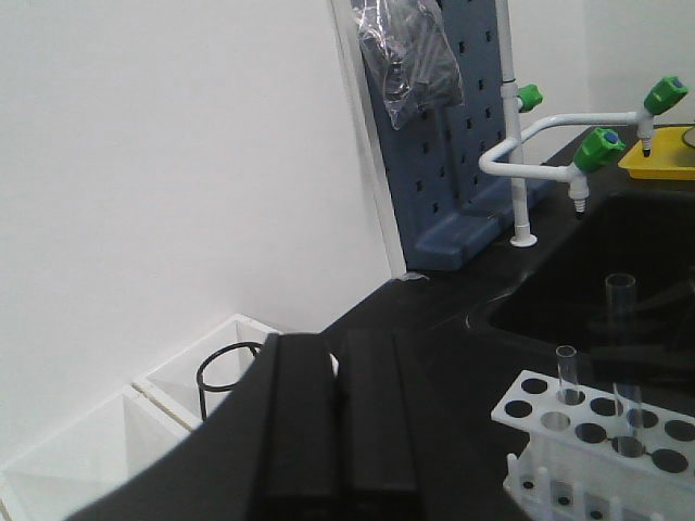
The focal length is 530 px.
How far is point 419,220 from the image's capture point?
0.943m

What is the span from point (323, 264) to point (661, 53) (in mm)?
1036

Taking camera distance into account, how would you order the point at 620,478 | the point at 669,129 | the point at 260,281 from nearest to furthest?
1. the point at 620,478
2. the point at 260,281
3. the point at 669,129

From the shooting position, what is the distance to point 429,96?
2.661ft

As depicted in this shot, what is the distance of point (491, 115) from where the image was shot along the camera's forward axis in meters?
1.063

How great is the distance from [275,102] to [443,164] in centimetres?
37.2

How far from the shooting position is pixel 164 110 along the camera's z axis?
2.044 ft

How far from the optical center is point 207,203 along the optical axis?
67.8 centimetres

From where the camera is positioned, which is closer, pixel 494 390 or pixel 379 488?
pixel 379 488

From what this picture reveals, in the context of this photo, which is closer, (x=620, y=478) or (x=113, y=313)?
(x=620, y=478)

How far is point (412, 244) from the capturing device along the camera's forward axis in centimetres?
92.9

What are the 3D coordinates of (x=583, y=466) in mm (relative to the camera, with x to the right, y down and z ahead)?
(199, 182, 428)

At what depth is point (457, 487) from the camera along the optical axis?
7.6 centimetres

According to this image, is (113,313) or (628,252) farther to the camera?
(628,252)

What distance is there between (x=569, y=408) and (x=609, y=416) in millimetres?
31

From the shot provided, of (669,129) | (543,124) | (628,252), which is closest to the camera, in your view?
(543,124)

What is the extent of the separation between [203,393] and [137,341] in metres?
0.112

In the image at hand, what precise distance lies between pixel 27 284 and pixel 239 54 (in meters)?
0.367

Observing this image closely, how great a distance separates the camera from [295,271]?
0.795 meters

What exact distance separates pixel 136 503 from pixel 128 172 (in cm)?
58.6

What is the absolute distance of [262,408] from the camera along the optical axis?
0.310ft

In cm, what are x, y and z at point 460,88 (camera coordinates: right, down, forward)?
(20.7, -24.5, 87.3)

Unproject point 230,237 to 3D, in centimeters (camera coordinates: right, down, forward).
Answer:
(-13.7, -0.1, 70.8)
